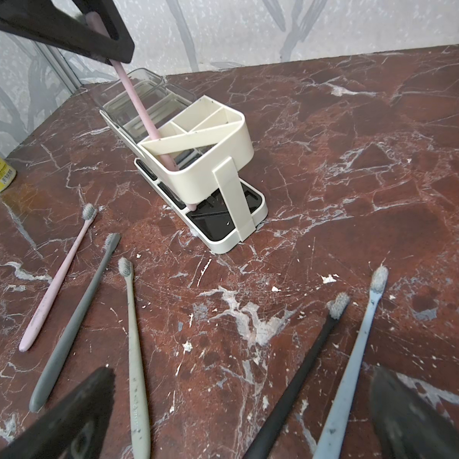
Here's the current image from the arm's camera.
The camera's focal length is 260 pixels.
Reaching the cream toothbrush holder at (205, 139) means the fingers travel 3.1 cm to the left, 5.4 cm up and 17.1 cm forward.
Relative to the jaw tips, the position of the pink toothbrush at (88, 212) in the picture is higher.
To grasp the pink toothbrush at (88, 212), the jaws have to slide left.
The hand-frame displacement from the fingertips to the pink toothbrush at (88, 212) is 21.6 cm to the left, 5.4 cm down and 27.5 cm forward.
